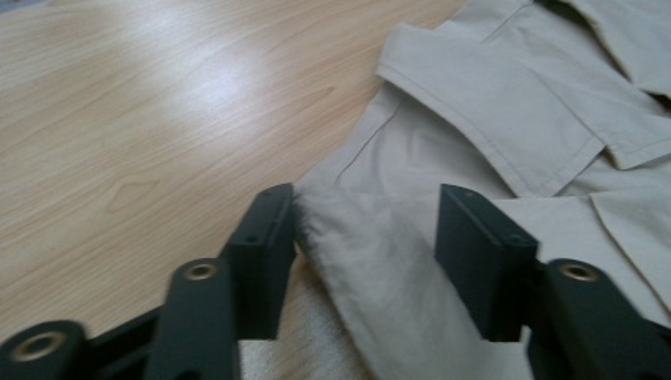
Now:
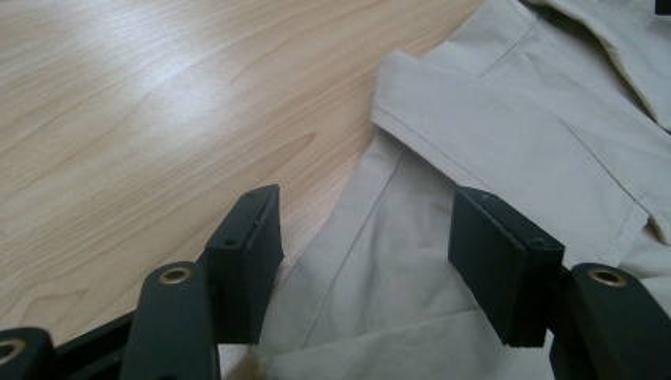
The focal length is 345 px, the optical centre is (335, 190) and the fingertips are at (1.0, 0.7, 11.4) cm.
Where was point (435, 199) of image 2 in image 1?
[425, 132]
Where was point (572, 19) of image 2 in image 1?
[564, 1]
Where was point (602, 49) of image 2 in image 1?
[586, 26]
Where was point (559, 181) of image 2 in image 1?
[524, 113]
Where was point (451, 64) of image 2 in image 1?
[451, 37]
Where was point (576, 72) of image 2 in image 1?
[561, 42]
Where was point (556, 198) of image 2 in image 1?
[520, 126]
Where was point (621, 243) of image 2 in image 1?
[575, 163]
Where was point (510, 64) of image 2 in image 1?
[503, 36]
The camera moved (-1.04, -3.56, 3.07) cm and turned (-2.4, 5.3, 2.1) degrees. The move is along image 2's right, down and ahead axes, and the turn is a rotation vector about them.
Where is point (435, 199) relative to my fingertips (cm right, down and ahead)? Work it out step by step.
In image 1: (425, 132)
Lens distortion: small
Without the rotation = (425, 132) rotated by (2.4, -5.3, -2.1) degrees = (390, 116)
Parallax in y = 116 - 199 = -83 px
Pixels from centre = 116 - 190 = -74 px
Depth = (focal length * move down - pixels from centre * move ahead) / parallax = (345 * (-3.56) - (-74) * 3.07) / (-83) = (-1228.2 - (-227.18)) / (-83) = -1001.02 / (-83) = 12.1 cm
Right of the camera = (x - centre x) * depth / focal length = (435 - 335) * 12.1 / 345 = 3.5 cm
Down from the camera = (y - centre y) * depth / focal length = (199 - 190) * 12.1 / 345 = 0.3 cm
From the fingertips = (right, down, depth) - fingertips = (3.5, 0.3, 12.1) - (1.0, 0.7, 11.4) = (2.5, -0.4, 0.7) cm
If I closed now, would that point be between the fingertips? maybe
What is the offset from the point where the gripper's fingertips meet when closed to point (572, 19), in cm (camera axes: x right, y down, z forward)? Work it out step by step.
In image 1: (564, 1)
Lens distortion: small
Without the rotation = (564, 1) rotated by (2.4, -5.3, -2.1) degrees = (518, -15)
Parallax in x = 518 - 572 = -54 px
Pixels from centre = 518 - 335 = 183 px
Depth = (focal length * move right - pixels from centre * move ahead) / parallax = (345 * (-1.04) - 183 * 3.07) / (-54) = (-358.8 - 561.81) / (-54) = -920.61 / (-54) = 17.0 cm
Right of the camera ≈ 11.8 cm
Down from the camera ≈ -8.5 cm
From the fingertips = (right, down, depth) - fingertips = (11.8, -8.5, 17.0) - (1.0, 0.7, 11.4) = (10.8, -9.2, 5.6) cm
If I closed now, would that point be between the fingertips? no
